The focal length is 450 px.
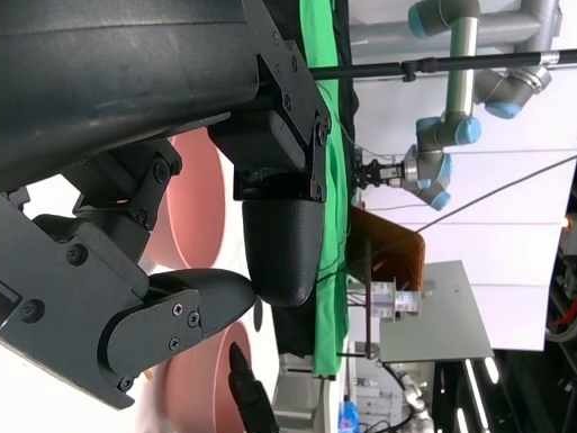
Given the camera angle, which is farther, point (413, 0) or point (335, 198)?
point (413, 0)

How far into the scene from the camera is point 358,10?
80.91 inches

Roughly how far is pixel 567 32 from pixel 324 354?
5.611 feet

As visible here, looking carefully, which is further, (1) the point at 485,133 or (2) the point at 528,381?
(2) the point at 528,381

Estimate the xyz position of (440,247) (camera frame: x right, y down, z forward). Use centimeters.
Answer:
(79.4, 16.5, 237.5)

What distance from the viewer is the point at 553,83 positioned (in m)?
1.917

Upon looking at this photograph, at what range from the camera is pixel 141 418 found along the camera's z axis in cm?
34.5

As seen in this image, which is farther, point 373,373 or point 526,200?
point 373,373

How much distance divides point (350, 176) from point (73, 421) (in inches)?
48.48

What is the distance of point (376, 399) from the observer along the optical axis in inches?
155.68

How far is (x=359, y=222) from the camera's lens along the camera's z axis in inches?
53.44

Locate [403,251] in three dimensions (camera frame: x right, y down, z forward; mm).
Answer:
(310, 95, 1226)

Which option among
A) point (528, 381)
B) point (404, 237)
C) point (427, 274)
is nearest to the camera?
point (404, 237)

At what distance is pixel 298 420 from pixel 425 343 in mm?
494

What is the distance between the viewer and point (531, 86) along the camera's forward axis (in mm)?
1643

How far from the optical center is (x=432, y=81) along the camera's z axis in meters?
1.942

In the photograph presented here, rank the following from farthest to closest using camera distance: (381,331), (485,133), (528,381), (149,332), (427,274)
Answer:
1. (528,381)
2. (485,133)
3. (427,274)
4. (381,331)
5. (149,332)

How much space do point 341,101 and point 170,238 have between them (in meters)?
1.031

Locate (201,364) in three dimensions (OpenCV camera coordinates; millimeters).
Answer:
(-73, 125, 371)

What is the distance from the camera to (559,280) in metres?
4.915

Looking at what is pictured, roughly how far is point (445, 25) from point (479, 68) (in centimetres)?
66.5

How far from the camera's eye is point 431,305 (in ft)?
5.545

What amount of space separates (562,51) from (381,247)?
2.075ft
